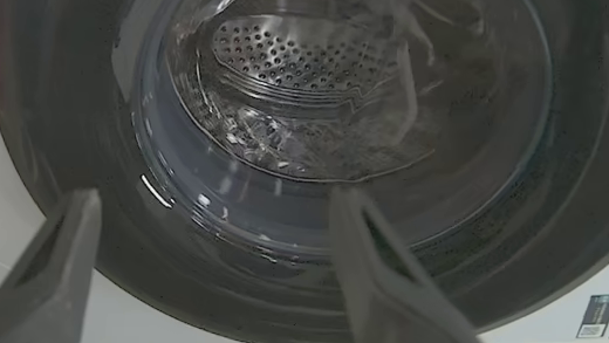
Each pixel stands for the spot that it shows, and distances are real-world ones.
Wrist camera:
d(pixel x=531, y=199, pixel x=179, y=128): 0.29 m
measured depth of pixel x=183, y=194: 0.50 m
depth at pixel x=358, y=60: 0.45 m
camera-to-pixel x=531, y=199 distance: 0.47 m
